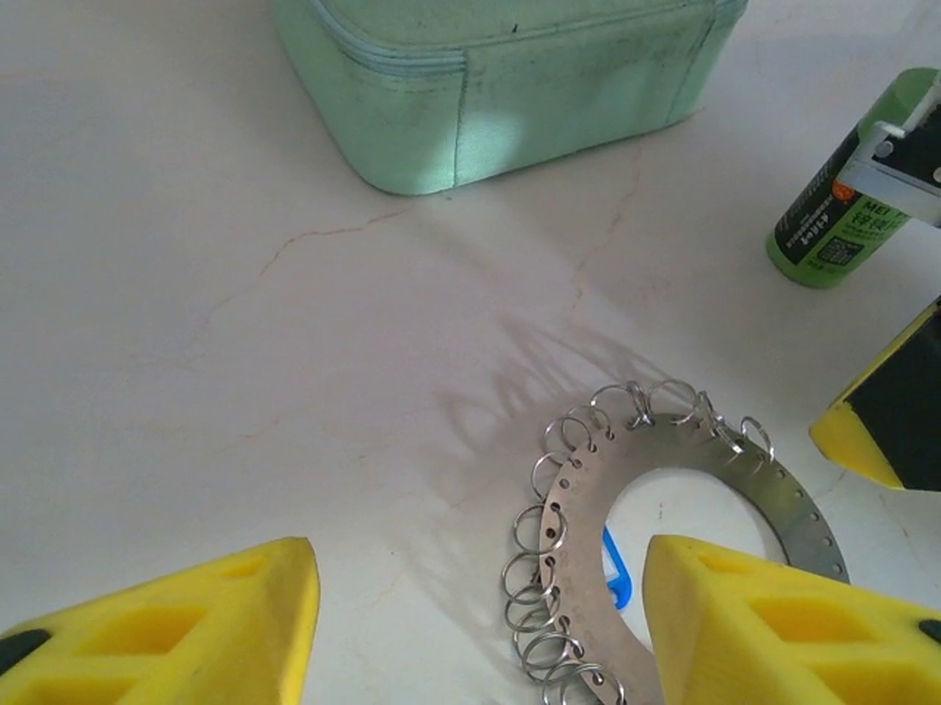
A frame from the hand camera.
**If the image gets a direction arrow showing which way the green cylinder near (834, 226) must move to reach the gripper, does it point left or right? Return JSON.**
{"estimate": "left"}

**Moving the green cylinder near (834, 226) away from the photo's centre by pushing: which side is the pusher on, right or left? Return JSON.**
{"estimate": "left"}

